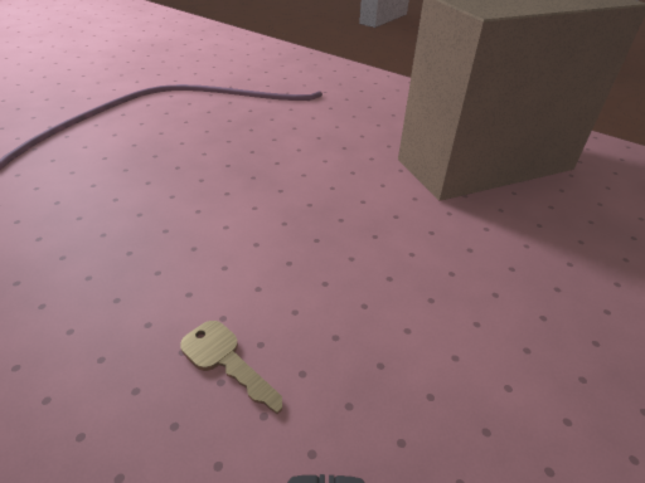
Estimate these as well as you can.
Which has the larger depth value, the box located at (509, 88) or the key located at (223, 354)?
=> the box
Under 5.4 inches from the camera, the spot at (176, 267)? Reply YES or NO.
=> NO
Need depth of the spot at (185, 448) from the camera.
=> 5.7 inches
